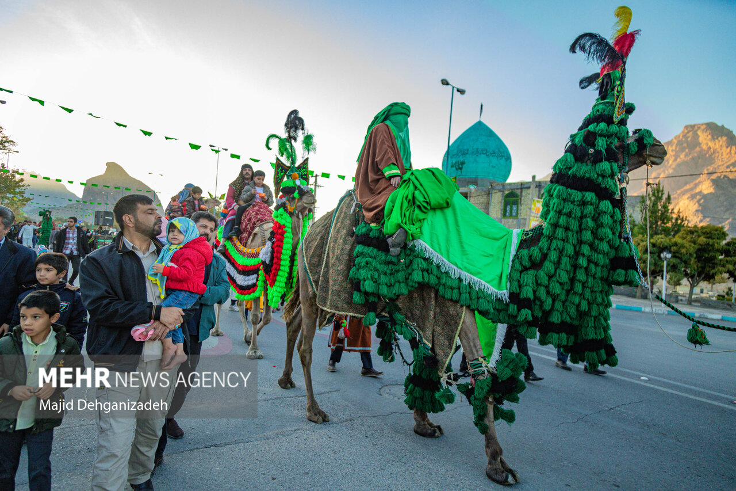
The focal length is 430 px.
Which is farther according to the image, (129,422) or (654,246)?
(654,246)

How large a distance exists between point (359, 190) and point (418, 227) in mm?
823

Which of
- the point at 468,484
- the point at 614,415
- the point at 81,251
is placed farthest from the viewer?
the point at 81,251

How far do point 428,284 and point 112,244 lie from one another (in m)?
2.23

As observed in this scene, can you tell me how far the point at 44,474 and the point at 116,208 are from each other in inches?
60.8

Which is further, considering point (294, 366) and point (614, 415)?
point (294, 366)

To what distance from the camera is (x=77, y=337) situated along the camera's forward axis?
11.0 feet

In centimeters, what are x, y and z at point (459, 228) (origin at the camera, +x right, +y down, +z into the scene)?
(76, -14, 357)

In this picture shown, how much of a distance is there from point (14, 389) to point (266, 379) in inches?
123

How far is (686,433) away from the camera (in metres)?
4.30

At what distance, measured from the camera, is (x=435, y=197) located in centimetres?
358

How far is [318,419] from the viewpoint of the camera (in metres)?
4.02

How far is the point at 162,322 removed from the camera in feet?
8.42

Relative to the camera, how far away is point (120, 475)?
242cm

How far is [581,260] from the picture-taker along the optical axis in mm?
3158

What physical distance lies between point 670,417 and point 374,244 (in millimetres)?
3863

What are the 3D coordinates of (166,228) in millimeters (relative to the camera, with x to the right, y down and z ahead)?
(-1637, -135, 3488)

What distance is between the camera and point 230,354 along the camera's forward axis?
6.27 meters

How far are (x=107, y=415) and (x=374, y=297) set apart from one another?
2138mm

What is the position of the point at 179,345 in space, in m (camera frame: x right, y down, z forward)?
(-1.22, 0.65, 2.77)

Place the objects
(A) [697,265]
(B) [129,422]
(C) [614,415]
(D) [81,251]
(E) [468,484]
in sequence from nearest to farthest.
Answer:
1. (B) [129,422]
2. (E) [468,484]
3. (C) [614,415]
4. (D) [81,251]
5. (A) [697,265]

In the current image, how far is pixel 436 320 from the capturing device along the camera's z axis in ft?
11.7

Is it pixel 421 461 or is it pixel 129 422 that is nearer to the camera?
pixel 129 422
